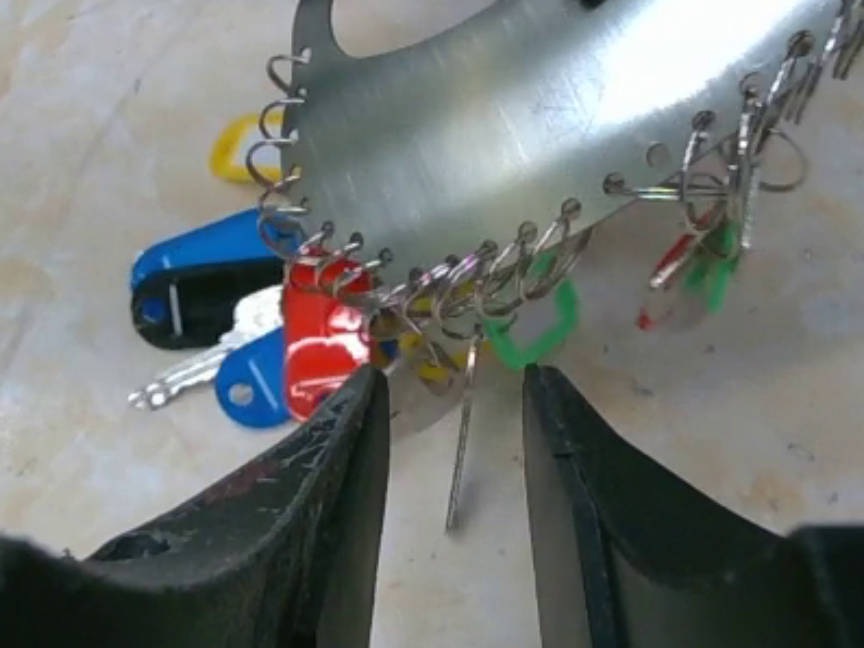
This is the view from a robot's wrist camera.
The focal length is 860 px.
Tell me whether the jaws would still fall short of the red tag near (325,333) once pushed 2 centimeters along their axis. (yes/no)
Answer:
Yes.
Looking at the image, how far left or right of the fingertips is the red tag near (325,333) (centimeters)?
Answer:
3.3 centimeters left to line up with the red tag near (325,333).
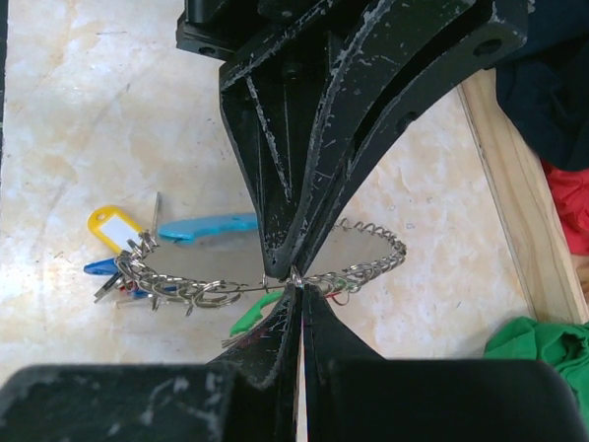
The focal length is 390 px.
Tell me whether the jaws would still fall short of the green cloth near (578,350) once pushed 3.3 centimeters along their axis. (yes/no)
Answer:
Yes.
Looking at the image, how far left or right of the fingertips is the yellow-tagged key (centimeters)?
Answer:
13.0 centimeters left to line up with the yellow-tagged key.
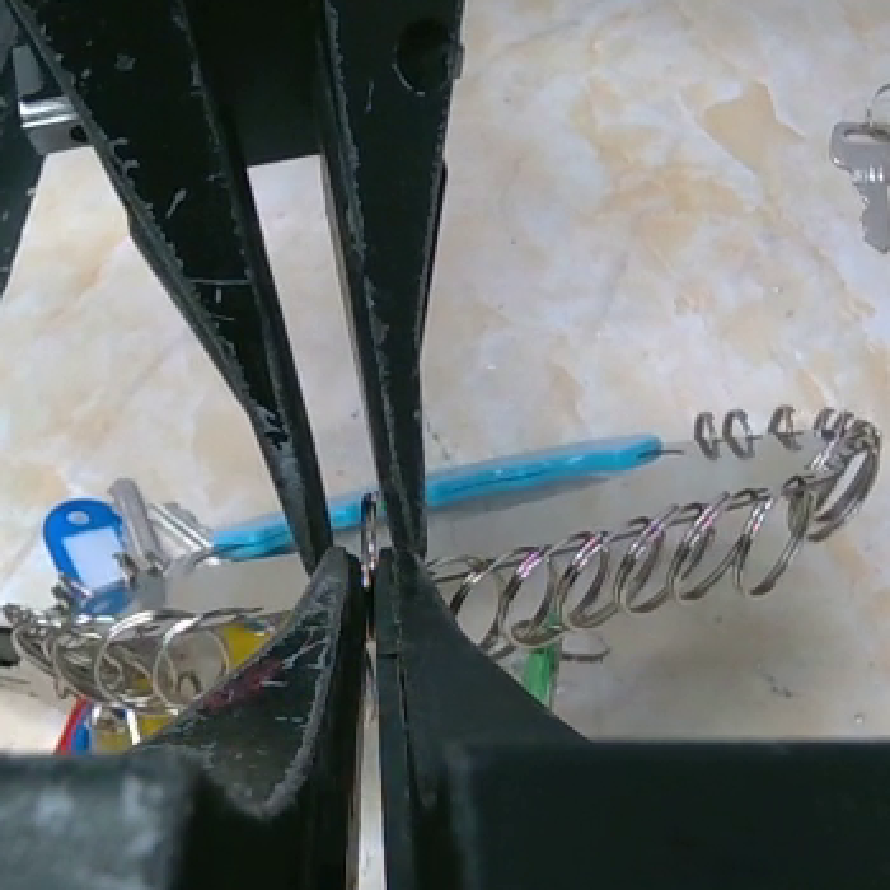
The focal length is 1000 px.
Tell me whether the jaws would still fall short of the key near (868,148) once pushed 40 centimeters along their axis. (yes/no)
Answer:
No.
Looking at the image, how far left or right of the fingertips is the key near (868,148) (centimeters)?
Answer:
15.6 centimeters right to line up with the key near (868,148).
